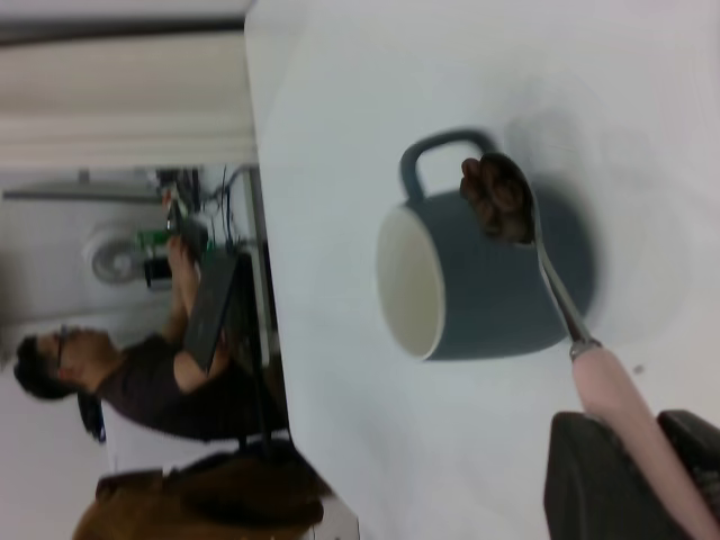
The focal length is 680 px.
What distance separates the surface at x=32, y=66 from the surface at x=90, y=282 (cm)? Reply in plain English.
They're about 201.1 centimeters apart.
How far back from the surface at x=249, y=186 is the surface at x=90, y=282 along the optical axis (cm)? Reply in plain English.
That's about 141.1 centimeters.
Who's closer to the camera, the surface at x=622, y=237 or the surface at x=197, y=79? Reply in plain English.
The surface at x=622, y=237 is the nearer one.
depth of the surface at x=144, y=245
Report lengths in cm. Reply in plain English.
Its depth is about 244.0 centimeters.
